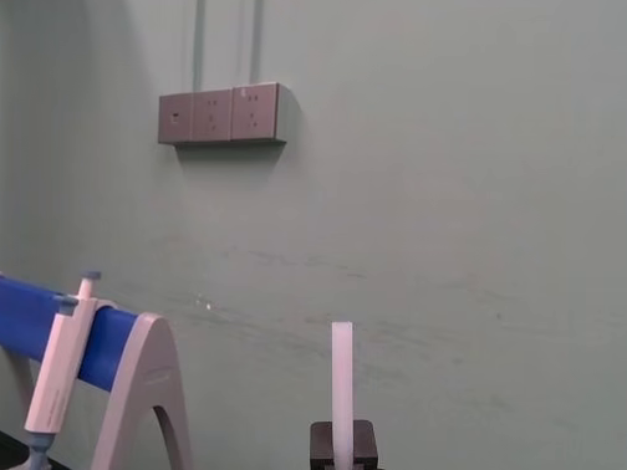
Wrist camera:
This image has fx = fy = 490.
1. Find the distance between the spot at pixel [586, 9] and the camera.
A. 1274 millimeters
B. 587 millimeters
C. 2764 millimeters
B
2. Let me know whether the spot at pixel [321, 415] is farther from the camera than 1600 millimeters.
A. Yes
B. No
B
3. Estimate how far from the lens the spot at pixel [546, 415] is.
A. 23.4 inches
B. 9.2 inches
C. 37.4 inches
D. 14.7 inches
A
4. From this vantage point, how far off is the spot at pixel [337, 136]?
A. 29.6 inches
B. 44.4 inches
A
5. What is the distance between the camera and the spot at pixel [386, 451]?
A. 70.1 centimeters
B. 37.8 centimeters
A
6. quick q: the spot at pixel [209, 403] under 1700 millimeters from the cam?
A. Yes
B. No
A
